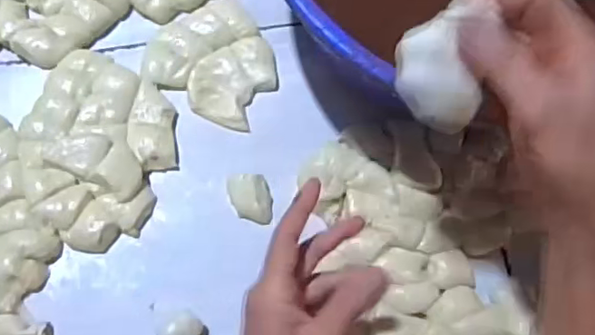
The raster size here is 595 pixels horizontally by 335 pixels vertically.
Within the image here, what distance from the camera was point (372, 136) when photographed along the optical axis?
530mm

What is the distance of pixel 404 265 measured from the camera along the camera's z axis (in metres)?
0.489

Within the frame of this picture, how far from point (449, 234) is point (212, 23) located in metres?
0.302

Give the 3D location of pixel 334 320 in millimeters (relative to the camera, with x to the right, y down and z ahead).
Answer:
(21, 94, 336)

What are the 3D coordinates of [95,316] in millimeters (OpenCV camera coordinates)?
(-179, 132, 468)

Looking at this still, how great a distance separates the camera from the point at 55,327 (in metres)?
0.454

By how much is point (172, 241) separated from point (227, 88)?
154 mm

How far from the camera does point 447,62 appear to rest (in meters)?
0.320

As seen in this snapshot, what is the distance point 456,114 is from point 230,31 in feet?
0.941

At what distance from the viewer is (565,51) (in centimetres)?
29.4

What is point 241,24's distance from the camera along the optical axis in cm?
55.0

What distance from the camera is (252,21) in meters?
0.552

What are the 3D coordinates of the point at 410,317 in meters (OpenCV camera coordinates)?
(0.095, 0.129, 0.477)

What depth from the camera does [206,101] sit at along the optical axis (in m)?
0.524

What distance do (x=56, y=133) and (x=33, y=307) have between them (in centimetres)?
15.4

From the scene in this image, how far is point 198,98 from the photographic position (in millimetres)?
524
